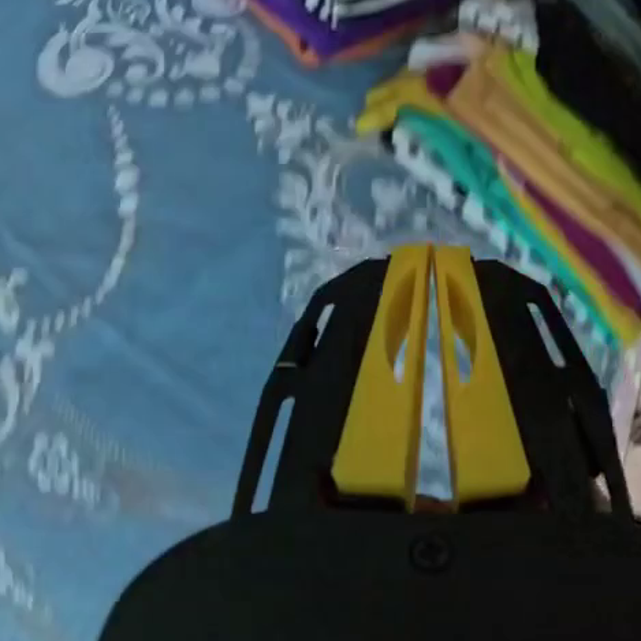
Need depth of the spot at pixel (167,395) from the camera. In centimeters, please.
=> approx. 35.6 cm
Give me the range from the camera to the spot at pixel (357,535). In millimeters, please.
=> approx. 56 mm
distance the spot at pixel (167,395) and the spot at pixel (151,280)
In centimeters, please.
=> approx. 11.2 cm
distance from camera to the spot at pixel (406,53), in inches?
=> approx. 21.4 in
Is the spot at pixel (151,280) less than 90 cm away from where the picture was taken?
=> yes
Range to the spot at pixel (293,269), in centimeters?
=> approx. 41.6 cm
